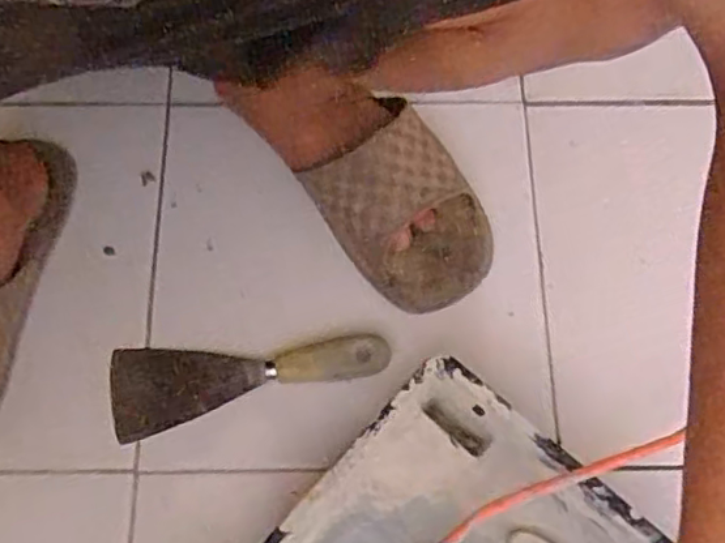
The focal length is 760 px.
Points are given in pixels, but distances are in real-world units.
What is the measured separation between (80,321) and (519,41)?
0.41 m

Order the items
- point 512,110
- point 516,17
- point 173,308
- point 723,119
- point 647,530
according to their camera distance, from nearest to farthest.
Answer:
point 723,119, point 516,17, point 647,530, point 173,308, point 512,110

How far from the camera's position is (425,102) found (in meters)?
0.65

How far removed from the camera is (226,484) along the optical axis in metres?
0.54

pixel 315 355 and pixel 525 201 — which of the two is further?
pixel 525 201

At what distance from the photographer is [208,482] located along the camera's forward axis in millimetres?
542

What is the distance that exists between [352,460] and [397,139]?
23.9 cm

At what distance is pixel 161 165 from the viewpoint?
0.63 metres

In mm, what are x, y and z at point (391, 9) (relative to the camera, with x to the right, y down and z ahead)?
(11, -104, 304)

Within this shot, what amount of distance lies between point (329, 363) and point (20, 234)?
9.89 inches

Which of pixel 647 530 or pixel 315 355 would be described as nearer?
pixel 647 530

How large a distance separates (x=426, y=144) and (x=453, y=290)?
0.370ft

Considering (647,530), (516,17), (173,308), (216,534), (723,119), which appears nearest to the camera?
(723,119)

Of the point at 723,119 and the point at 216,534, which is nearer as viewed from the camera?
the point at 723,119

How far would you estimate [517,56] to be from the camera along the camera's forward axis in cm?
31.9

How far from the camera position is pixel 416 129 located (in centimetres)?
58.1

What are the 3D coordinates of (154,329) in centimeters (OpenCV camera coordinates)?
(-15.7, 4.4, 57.7)

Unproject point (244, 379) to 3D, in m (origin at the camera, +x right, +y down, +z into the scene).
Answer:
(-0.086, 0.078, 0.557)

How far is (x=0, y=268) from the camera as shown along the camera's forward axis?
553mm

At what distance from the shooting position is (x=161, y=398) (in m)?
0.56

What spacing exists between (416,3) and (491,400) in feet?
0.91

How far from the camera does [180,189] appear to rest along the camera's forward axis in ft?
2.03

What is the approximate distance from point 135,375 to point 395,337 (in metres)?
0.19
